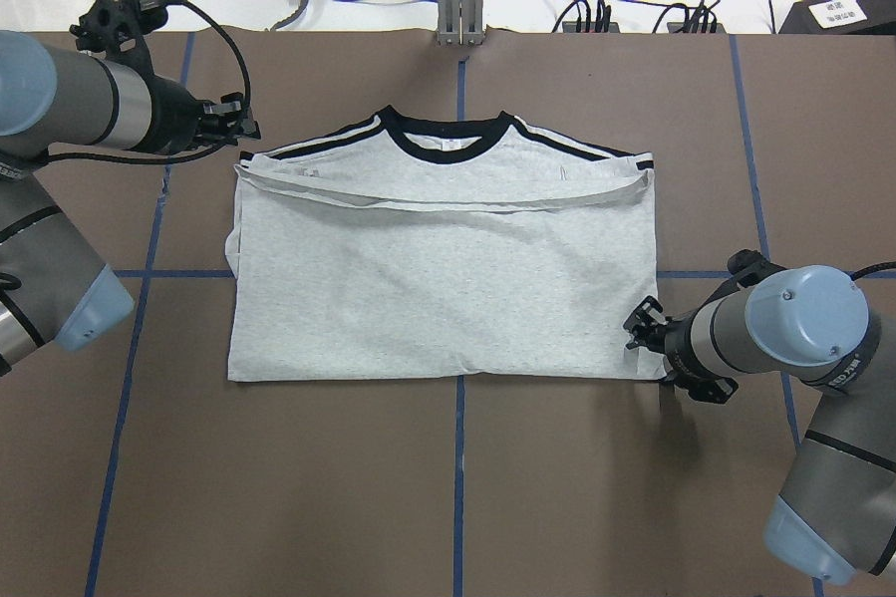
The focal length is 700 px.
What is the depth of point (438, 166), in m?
0.951
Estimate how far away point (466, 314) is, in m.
0.865
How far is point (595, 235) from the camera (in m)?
0.902
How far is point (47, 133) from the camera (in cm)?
55.3
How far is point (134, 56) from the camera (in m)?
0.627
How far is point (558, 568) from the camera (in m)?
0.769
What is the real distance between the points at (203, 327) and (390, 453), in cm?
28.6
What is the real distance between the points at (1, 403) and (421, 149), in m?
0.609
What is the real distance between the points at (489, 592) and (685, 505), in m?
0.242
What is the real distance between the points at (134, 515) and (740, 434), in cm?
70.6
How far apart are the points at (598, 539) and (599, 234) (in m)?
0.384
